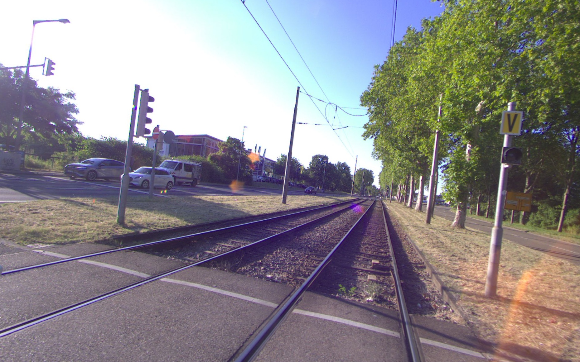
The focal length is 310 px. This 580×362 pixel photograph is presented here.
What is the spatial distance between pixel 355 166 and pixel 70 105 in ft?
188

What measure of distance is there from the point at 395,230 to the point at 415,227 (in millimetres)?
1393

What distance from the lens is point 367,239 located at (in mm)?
12035

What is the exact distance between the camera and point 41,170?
82.1 ft

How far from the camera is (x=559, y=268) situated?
938cm

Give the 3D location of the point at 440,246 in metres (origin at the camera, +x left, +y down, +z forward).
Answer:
(-5.32, 2.24, 10.77)

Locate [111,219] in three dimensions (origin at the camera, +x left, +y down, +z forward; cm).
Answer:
(468, 98, 808)

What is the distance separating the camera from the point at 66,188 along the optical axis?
53.9 feet

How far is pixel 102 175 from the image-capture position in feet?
73.9

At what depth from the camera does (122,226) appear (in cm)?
736

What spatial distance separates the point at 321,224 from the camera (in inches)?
610

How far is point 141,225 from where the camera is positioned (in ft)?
26.0

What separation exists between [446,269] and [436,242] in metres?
4.47

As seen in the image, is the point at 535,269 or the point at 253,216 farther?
the point at 253,216

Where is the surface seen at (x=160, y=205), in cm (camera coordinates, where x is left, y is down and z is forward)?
(534, 100, 1270)

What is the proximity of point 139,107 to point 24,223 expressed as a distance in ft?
11.2

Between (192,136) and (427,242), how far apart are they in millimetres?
69344

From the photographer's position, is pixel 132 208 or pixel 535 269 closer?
pixel 535 269

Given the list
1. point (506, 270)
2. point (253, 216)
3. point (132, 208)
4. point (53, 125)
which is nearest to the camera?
point (506, 270)

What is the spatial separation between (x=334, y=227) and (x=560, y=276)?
8089 mm

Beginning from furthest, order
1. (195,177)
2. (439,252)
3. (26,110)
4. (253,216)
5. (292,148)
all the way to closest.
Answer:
(195,177)
(26,110)
(292,148)
(253,216)
(439,252)

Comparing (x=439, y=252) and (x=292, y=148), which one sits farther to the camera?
(x=292, y=148)

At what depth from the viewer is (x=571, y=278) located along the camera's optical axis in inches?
316
